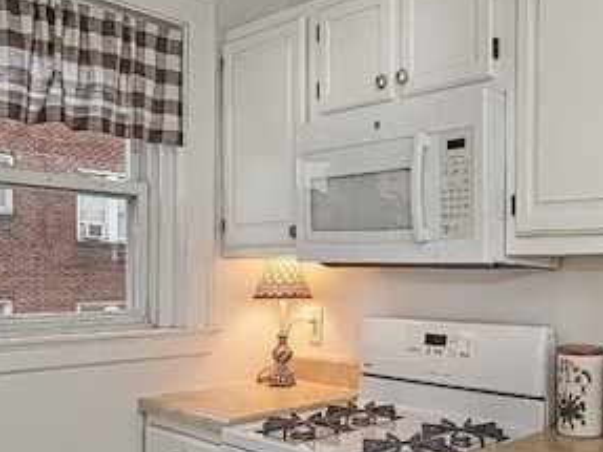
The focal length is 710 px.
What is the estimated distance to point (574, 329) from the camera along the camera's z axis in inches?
75.0

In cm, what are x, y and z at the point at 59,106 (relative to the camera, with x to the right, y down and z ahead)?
(-72, -36, 234)

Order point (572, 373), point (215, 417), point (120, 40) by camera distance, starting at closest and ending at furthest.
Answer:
1. point (572, 373)
2. point (215, 417)
3. point (120, 40)

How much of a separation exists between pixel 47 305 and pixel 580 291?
1.66 meters

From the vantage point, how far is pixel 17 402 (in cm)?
222

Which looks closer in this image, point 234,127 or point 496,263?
point 496,263

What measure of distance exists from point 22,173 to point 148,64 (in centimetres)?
54

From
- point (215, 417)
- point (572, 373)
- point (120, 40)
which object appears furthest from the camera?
point (120, 40)

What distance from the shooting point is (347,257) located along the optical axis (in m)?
2.08

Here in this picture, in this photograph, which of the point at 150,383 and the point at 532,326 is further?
the point at 150,383

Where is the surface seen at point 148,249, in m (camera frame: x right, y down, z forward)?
(-0.51, 0.09, 2.57)

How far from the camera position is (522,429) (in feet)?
5.99

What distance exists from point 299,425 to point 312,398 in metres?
0.45

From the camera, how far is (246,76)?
2.59m

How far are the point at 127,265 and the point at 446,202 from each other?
124 centimetres

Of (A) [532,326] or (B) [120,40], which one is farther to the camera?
(B) [120,40]

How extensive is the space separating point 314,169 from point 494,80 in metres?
0.65

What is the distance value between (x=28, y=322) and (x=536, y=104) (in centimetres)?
166

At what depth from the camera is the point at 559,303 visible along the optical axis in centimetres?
195

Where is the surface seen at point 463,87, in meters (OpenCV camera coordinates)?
(0.43, -0.37, 1.87)

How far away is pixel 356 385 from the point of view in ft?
8.35

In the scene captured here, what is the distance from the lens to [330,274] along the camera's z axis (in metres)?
2.73

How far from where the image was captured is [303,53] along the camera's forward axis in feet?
7.77
